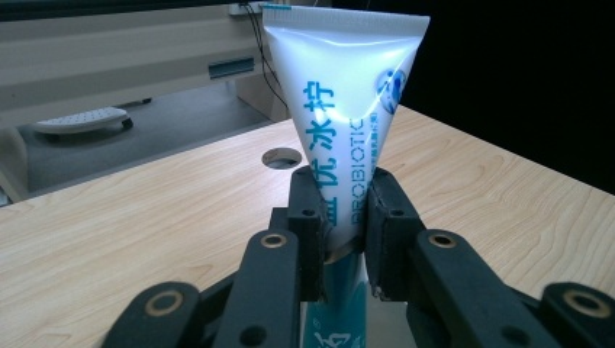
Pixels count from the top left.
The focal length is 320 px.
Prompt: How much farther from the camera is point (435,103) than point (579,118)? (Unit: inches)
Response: 8.7 in

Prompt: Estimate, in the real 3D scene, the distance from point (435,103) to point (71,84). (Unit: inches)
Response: 46.4 in

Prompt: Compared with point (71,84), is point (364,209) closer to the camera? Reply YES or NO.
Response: YES

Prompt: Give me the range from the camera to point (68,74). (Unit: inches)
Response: 41.4 in

